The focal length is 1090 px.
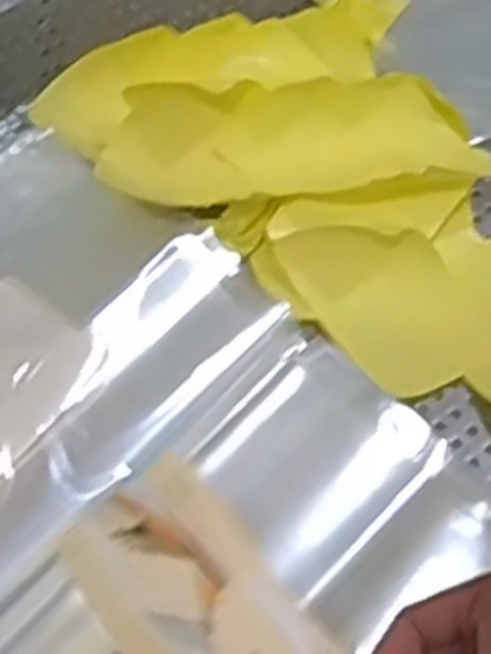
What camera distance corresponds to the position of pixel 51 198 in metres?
0.660

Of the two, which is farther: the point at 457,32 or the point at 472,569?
the point at 457,32

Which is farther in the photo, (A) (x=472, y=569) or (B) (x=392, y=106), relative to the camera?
(B) (x=392, y=106)

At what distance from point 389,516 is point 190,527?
0.174 m

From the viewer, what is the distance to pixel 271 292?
2.163ft

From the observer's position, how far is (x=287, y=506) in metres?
0.596

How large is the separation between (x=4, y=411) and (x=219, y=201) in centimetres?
19.6

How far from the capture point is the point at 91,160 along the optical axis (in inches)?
27.13

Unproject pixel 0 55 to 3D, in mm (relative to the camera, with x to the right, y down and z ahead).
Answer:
(-169, -187, 735)

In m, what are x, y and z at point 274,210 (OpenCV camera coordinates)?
(0.017, -0.072, 0.664)

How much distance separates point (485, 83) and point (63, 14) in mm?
298

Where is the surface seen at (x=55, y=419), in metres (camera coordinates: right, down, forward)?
(-0.098, 0.047, 0.568)

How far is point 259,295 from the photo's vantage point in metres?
0.650

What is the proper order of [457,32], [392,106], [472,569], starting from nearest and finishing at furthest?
[472,569], [392,106], [457,32]

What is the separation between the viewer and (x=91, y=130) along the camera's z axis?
2.258 ft

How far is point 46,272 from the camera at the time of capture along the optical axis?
617mm

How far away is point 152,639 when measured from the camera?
0.425 meters

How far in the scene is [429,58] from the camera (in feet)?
2.473

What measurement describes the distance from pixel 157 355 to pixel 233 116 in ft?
0.545

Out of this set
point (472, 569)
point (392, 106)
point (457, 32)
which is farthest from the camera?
point (457, 32)

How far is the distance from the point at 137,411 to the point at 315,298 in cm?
13.6

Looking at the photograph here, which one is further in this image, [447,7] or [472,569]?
[447,7]

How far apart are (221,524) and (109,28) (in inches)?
16.44
